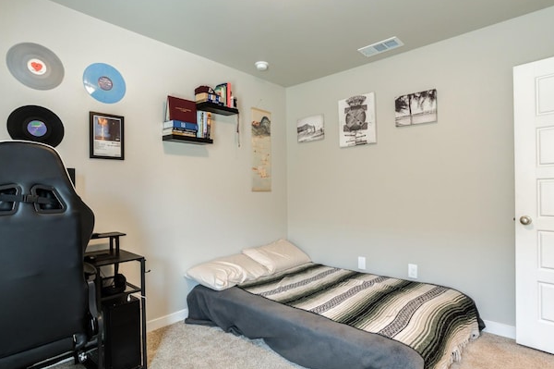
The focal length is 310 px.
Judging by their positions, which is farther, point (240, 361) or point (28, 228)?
point (240, 361)

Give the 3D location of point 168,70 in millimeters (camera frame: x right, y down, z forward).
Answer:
(-933, -977, 2673)

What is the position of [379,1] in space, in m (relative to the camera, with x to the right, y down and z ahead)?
(0.68, -1.21, 2.07)

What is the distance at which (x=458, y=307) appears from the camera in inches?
89.0

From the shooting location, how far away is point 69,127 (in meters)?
2.13

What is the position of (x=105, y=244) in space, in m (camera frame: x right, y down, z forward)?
(-1.26, 0.44, 2.29)

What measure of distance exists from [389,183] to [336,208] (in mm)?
639

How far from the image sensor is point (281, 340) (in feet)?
6.78

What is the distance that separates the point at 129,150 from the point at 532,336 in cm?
319

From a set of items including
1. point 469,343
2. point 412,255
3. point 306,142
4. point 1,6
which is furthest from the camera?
point 306,142

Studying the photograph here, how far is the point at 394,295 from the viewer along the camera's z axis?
234cm

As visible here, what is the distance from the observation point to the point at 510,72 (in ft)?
7.66

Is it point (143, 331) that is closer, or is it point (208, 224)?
point (143, 331)

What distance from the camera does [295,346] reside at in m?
1.98

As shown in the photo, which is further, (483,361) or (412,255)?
(412,255)

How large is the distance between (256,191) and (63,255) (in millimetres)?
2254

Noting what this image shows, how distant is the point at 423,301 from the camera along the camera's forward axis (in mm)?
2215

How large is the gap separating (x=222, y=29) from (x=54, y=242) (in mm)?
1899

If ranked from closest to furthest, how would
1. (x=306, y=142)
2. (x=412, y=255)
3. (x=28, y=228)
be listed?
(x=28, y=228)
(x=412, y=255)
(x=306, y=142)

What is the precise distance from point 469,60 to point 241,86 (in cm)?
206

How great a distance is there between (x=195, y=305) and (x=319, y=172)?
6.11 ft

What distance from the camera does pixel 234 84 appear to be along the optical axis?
320 cm

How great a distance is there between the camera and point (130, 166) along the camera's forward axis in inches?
95.4
